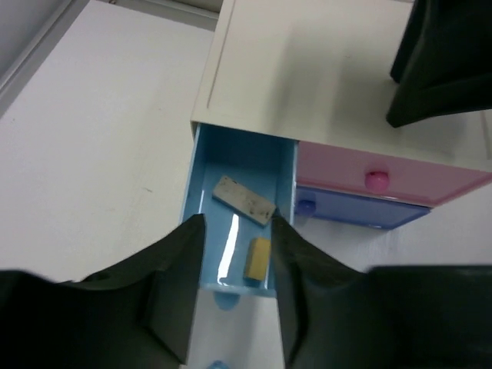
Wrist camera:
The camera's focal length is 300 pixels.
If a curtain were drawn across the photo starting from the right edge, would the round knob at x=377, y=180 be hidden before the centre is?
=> Yes.
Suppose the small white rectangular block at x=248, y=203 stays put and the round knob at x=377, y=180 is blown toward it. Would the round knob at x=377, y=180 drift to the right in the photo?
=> No.
